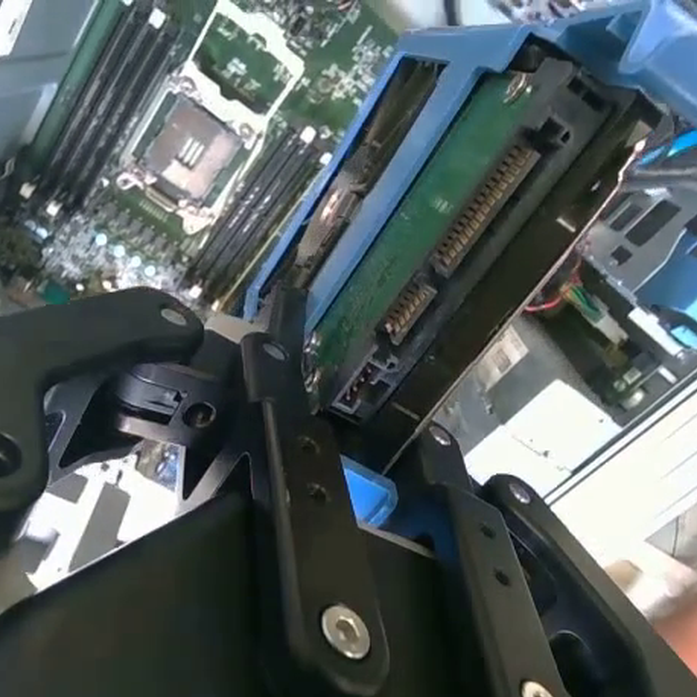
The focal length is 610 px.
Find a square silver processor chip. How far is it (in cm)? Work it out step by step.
Position in the image: (194, 148)
Edge pixels: (160, 190), (214, 117)
Apparent span = sqrt((214 - 160)^2 + (190 - 117)^2) = 91 px
Real span: about 6.7 cm
Depth = focal length * real span / apparent span = 610 * 6.7 / 91 = 44.9 cm
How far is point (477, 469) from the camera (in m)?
0.39
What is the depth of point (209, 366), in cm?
11.3
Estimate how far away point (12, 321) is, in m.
0.09
